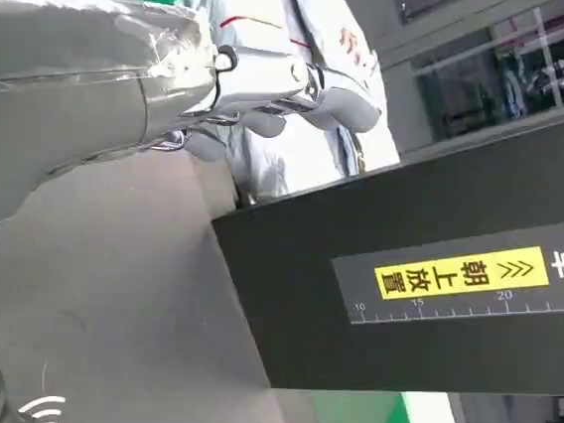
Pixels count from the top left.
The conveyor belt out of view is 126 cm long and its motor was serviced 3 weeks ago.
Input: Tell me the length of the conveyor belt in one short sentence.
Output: The conveyor belt is 126 cm long.
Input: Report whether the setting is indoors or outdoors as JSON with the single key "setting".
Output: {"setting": "indoors"}
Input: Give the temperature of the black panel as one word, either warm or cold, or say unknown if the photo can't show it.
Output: Unknown
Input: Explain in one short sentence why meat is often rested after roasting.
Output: Resting lets the juices settle back through the meat so fewer run out when it is cut.
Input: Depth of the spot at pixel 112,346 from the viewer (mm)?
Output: ~236 millimeters
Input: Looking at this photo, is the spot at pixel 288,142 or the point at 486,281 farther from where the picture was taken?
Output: the spot at pixel 288,142
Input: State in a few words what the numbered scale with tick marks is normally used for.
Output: Measuring lengths
